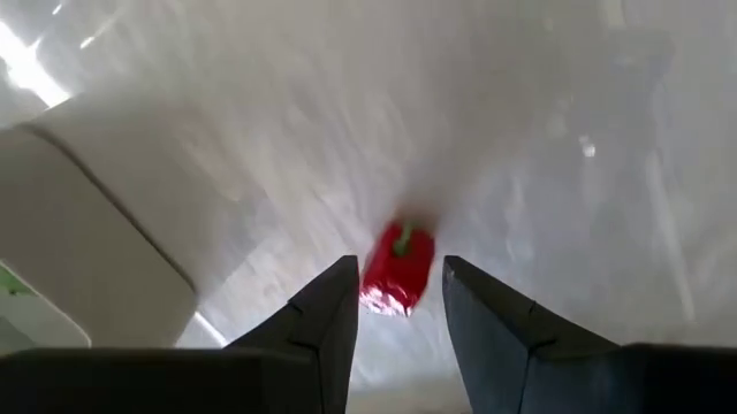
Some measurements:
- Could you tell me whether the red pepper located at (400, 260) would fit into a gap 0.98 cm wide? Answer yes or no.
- no
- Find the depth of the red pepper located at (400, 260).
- ~5.4 in
